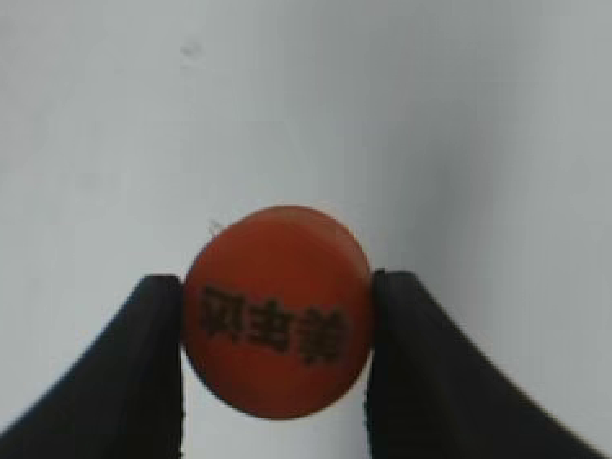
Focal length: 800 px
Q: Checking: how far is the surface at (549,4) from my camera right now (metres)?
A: 0.343 metres
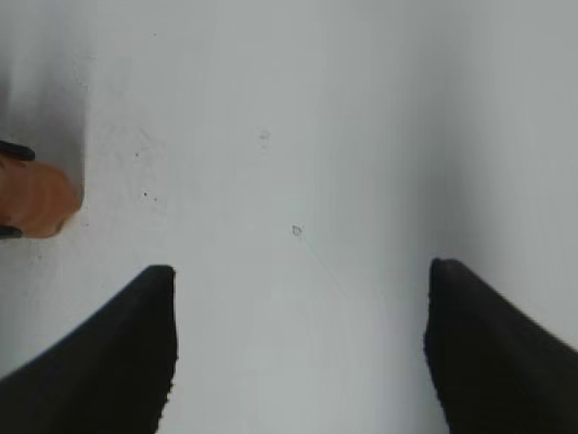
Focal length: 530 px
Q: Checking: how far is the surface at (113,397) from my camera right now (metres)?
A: 0.087 metres
